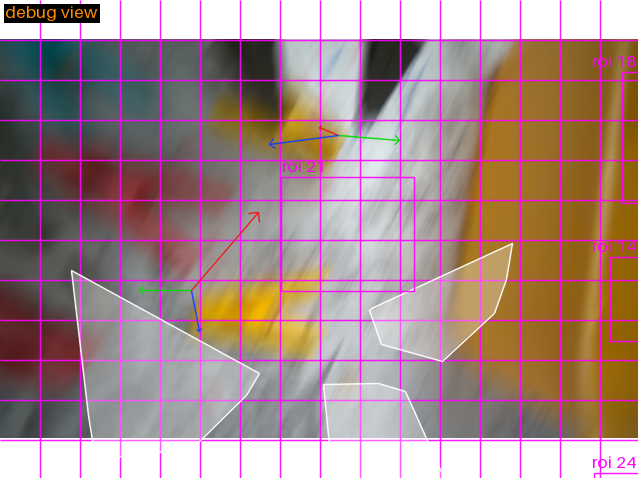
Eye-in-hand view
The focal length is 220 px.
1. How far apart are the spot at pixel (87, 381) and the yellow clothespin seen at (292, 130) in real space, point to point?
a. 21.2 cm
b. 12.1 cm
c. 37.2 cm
b.
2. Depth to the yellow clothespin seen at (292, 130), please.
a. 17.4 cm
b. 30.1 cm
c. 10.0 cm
c.
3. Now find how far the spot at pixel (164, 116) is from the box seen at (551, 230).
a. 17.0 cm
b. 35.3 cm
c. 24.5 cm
a.
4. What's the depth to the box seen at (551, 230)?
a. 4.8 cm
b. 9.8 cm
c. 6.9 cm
b.
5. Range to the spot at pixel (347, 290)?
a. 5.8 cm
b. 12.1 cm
b.
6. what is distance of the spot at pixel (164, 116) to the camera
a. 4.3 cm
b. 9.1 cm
b.
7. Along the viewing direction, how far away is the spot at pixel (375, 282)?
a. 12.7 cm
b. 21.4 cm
a.
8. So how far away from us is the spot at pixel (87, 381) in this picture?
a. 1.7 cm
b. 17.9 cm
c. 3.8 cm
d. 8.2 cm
d.
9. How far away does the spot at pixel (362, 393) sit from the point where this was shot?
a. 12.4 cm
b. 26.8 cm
a.
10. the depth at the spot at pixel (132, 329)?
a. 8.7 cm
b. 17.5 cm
a.
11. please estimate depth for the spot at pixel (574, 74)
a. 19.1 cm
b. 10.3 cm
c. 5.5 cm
b.
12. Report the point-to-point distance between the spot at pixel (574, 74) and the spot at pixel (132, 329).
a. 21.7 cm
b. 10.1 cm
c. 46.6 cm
a.
